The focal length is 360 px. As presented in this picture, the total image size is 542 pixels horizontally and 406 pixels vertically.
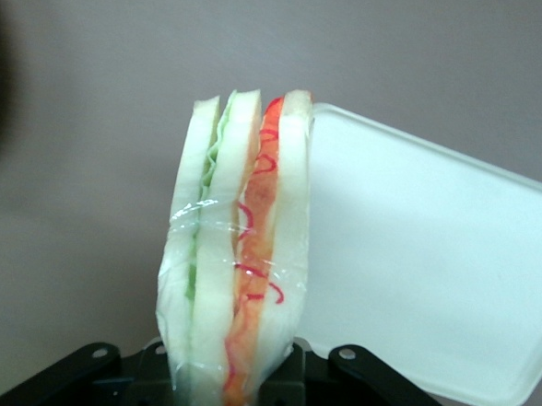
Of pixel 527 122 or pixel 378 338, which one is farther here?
pixel 378 338

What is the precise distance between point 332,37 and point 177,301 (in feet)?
1.028

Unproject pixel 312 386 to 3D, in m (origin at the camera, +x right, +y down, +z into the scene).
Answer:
(0.011, 0.051, 0.099)

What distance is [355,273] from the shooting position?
39.6cm

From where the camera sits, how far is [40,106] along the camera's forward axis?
348mm

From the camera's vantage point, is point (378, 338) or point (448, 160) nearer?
point (448, 160)

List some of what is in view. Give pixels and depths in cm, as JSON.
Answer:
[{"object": "cream tray", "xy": [428, 257], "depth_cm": 39.3}, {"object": "sandwich", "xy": [239, 257], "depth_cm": 10.5}]

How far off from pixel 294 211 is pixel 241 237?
0.063 feet

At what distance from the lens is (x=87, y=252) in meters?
0.388

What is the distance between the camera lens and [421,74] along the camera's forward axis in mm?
348

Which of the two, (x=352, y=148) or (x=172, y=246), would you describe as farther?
(x=352, y=148)

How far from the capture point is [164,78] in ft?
1.133

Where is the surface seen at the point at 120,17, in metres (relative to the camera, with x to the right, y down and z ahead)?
(-0.141, -0.174, 0.331)

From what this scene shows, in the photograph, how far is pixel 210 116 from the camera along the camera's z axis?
0.439 ft

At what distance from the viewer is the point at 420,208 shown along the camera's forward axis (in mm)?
379

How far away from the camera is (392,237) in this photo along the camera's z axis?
38.7 centimetres

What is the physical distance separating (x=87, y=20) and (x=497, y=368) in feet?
1.925

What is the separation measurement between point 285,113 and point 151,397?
0.321 feet
